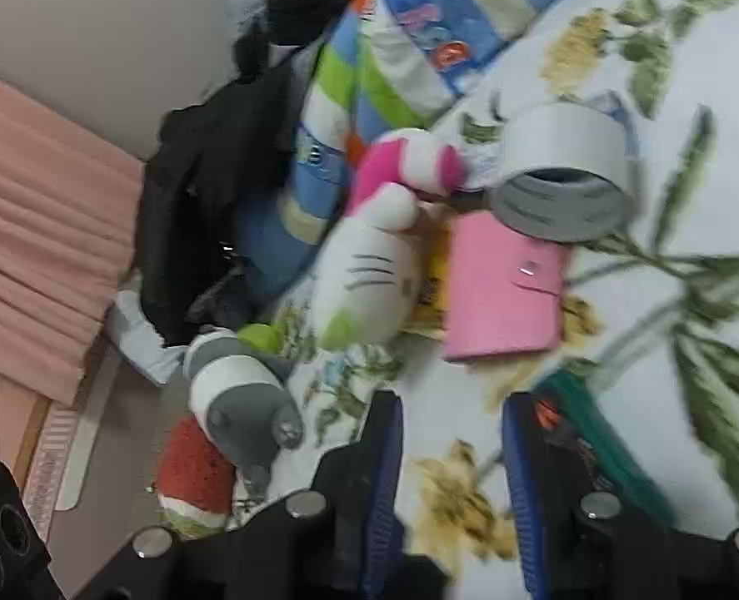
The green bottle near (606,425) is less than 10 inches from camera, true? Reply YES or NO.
YES
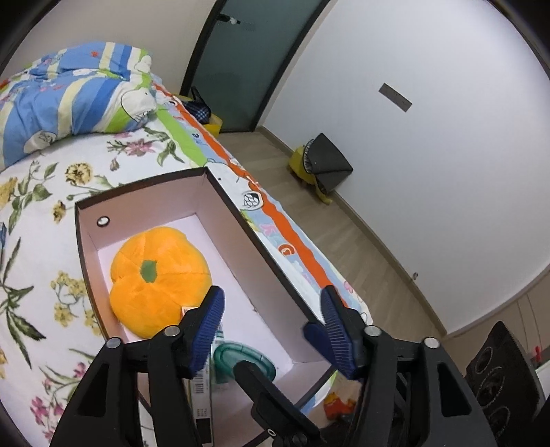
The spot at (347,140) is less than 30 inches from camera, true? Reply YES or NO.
NO
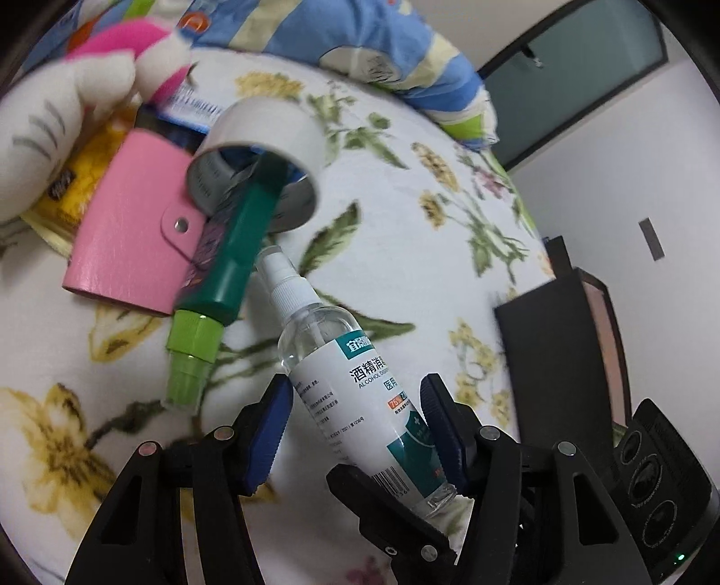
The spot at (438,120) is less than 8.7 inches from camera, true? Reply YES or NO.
NO
